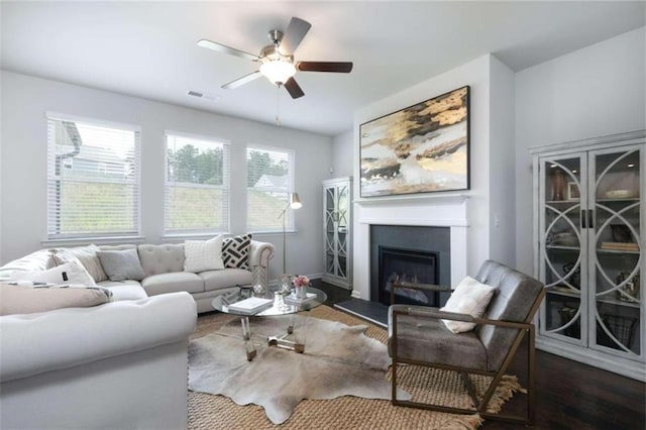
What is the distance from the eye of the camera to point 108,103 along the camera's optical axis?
3.68 meters

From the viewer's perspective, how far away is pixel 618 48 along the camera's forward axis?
8.29ft

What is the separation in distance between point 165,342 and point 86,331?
31 centimetres

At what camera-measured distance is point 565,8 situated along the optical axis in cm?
219

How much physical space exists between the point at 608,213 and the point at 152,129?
16.6 feet

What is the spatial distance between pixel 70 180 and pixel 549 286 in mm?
5278

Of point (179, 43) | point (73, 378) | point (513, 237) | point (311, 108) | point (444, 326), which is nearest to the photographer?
point (73, 378)

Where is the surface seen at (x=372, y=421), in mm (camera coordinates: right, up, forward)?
(297, -1226, 1729)

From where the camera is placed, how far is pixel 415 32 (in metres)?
2.46

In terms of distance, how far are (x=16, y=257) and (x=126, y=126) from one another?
191cm

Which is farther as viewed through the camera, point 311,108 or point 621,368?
point 311,108

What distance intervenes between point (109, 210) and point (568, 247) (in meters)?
5.05

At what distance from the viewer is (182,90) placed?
11.9 ft

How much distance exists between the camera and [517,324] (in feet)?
5.55

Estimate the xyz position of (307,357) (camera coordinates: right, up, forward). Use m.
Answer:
(-0.13, -1.20, 2.44)

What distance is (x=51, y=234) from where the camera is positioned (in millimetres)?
3393

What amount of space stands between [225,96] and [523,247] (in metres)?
3.96

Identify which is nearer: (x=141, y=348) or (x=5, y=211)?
(x=141, y=348)

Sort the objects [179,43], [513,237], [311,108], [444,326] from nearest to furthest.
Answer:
[444,326] → [179,43] → [513,237] → [311,108]

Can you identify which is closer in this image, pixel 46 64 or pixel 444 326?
pixel 444 326

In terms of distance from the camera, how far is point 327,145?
5.75 meters

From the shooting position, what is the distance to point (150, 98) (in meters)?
3.89

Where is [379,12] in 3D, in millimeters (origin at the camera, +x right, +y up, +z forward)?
(426, 1540, 2215)
